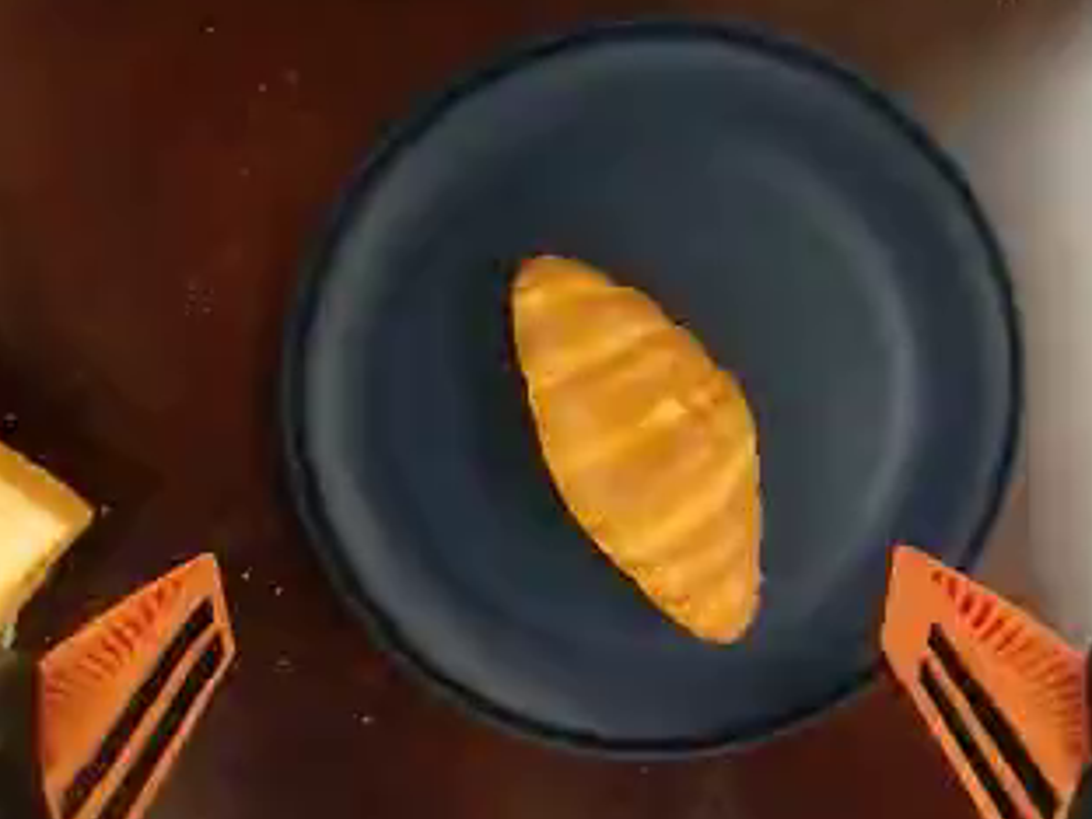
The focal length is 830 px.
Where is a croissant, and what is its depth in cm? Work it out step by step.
Location: (642, 421)
Edge pixels: (512, 309), (757, 554)
Span in the image = sqrt((757 - 512)^2 + (554 - 309)^2) = 346 px
Physical span ≈ 11.7 cm
Depth = focal length * physical span / span in the image = 830 * 11.7 / 346 = 28.1 cm
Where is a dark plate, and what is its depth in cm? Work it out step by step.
Location: (743, 180)
Edge pixels: (410, 662), (887, 103)
Span in the image = sqrt((887 - 410)^2 + (662 - 103)^2) = 735 px
Physical span ≈ 25.6 cm
Depth = focal length * physical span / span in the image = 830 * 25.6 / 735 = 28.9 cm
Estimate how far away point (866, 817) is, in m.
0.333
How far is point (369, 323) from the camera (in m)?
0.289
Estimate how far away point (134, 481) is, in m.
0.301
